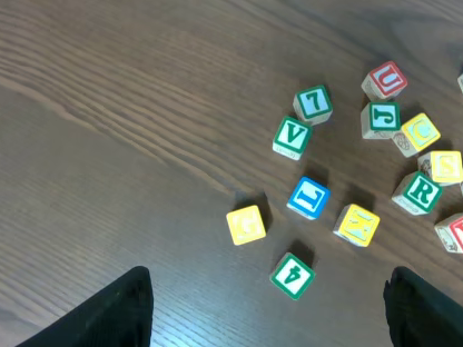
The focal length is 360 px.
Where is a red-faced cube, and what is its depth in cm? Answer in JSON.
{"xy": [462, 233], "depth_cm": 33.2}
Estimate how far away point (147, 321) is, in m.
0.094
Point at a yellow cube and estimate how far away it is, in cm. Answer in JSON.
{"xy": [245, 221], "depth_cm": 33.2}
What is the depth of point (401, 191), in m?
0.349
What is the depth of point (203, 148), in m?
0.376
